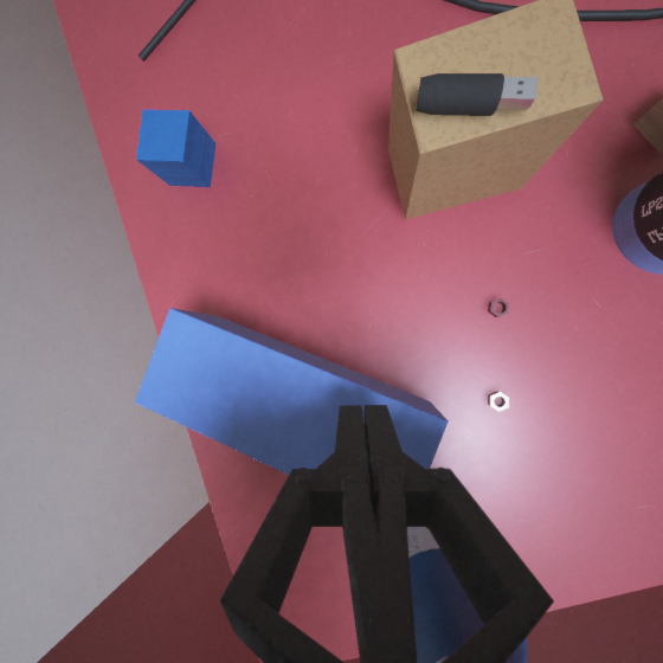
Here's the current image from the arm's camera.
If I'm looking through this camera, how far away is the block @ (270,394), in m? Its depth is about 0.152 metres.
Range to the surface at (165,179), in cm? Estimated at 21.2 centimetres.
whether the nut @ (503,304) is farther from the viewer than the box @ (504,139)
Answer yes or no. Yes.
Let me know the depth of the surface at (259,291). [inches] Roughly 8.2 inches from the viewpoint.
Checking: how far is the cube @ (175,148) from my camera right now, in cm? Roughly 18.6 centimetres.
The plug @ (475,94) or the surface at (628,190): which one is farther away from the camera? The more distant is the surface at (628,190).
